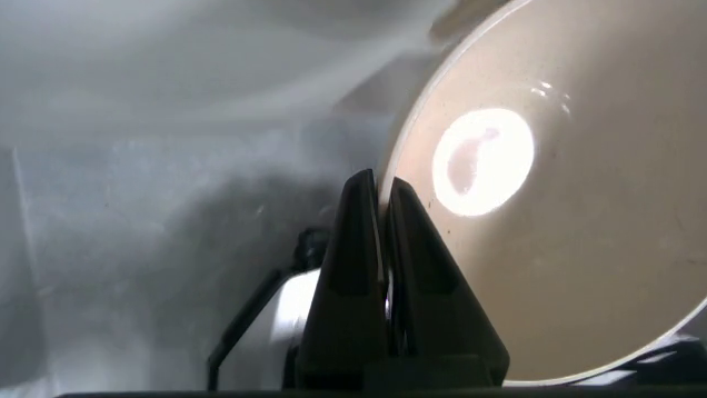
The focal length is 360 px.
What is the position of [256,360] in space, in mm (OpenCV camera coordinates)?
(-130, 215, 478)

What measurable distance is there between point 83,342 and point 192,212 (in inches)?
10.92

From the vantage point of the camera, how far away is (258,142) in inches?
27.48

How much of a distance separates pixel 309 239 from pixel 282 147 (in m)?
0.254

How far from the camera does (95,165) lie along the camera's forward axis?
60.1 centimetres

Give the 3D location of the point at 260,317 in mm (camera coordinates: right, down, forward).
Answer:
(-124, 157, 478)

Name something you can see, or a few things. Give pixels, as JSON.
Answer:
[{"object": "bowl", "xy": [553, 199]}]

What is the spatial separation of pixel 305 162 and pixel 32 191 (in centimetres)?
44.9

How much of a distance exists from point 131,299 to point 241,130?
354 mm

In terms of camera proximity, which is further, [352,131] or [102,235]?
[352,131]

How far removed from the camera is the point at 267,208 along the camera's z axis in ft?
2.320

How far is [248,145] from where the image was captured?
691mm

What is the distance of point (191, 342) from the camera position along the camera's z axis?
66.2 cm

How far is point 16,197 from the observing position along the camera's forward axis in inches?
21.80

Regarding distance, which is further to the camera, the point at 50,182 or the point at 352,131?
the point at 352,131

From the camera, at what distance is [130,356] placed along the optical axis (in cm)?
62.6

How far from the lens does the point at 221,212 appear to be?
0.676 metres
